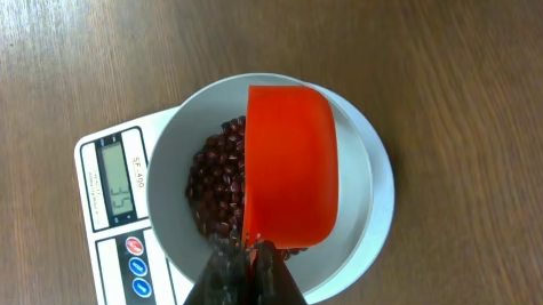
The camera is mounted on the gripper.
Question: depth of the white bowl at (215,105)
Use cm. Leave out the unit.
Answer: 22.4

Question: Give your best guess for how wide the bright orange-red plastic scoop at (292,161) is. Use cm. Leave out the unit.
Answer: 3.1

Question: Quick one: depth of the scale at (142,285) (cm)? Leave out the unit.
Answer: 25.9

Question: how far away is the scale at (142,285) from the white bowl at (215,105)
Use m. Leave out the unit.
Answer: 0.140

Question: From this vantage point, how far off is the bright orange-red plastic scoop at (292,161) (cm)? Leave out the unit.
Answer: 11.6

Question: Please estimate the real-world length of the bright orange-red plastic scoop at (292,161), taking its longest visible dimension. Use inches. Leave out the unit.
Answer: 2.2

